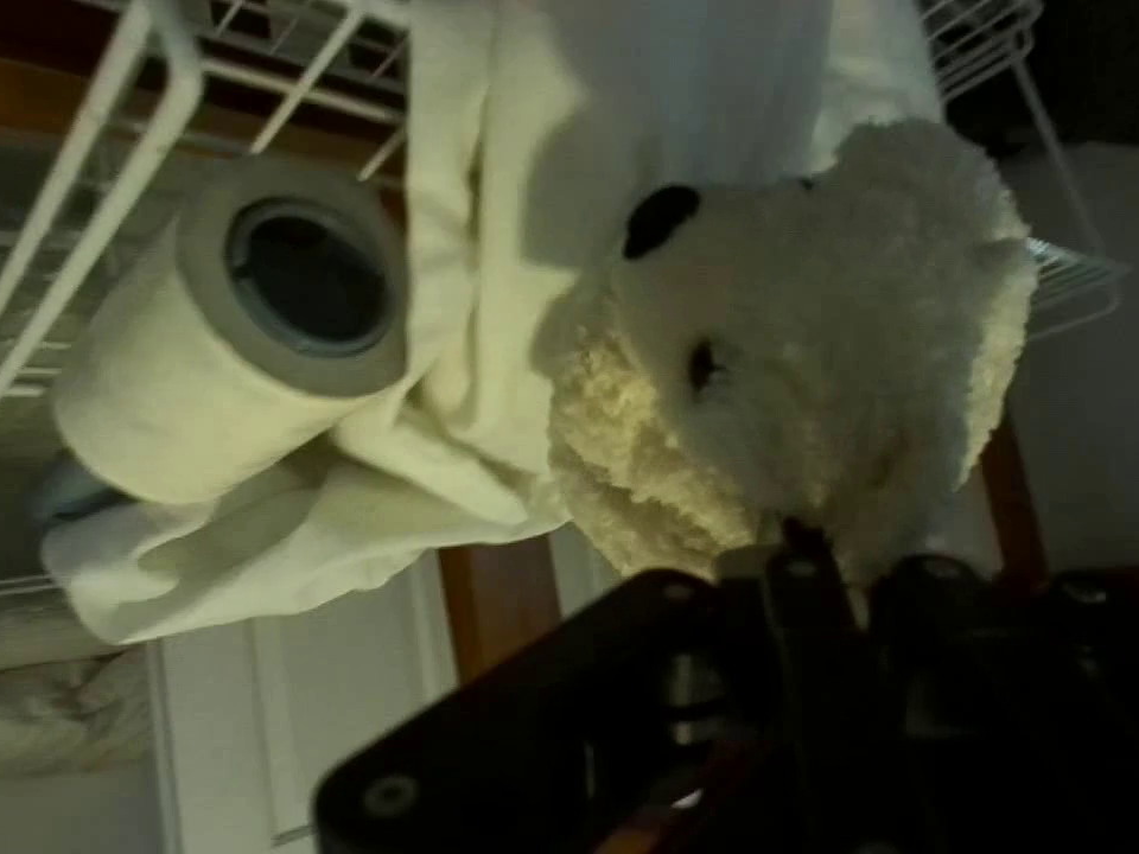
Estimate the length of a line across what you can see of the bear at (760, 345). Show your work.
Real size ≈ 8.0 cm
Edges: (583, 336), (1017, 359)
Size in the image = √((1017 - 583)² + (359 - 336)²) = 435 px
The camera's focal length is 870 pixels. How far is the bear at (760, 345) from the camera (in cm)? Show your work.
Distance = focal length × real size / size in the image = 870 × 8.0 / 435 = 16.0 cm
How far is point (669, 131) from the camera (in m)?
0.188
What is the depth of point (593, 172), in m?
0.184
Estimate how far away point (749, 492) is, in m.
0.153
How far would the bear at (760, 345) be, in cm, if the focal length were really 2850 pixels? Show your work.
Distance = focal length × real size / size in the image = 2850 × 8.0 / 435 = 52.4 cm
